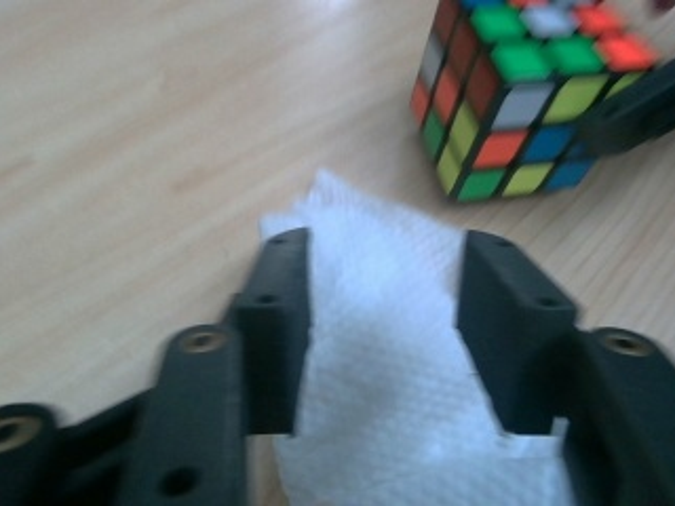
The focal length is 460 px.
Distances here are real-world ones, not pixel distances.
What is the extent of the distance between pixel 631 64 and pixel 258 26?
0.184 m

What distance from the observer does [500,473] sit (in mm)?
135

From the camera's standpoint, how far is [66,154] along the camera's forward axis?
19.5 cm

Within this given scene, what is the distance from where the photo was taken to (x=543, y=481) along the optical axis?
0.426 feet

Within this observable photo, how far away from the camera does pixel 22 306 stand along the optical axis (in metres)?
0.159

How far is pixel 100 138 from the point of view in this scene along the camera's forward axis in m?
0.201

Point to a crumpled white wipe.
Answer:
(393, 348)

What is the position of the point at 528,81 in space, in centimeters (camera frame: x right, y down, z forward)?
(5.6, -5.0, 13.2)

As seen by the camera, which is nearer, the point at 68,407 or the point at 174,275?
the point at 68,407

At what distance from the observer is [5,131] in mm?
200

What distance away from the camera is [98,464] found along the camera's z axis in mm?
61

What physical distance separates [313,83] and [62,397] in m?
0.170

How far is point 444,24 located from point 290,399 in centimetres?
14.5

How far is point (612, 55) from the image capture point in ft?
0.460

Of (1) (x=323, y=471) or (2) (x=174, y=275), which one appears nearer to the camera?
(1) (x=323, y=471)

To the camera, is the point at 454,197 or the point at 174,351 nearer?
the point at 174,351

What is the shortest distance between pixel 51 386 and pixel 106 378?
1.7 centimetres

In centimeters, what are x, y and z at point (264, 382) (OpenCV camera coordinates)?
(-1.2, 2.2, 7.8)
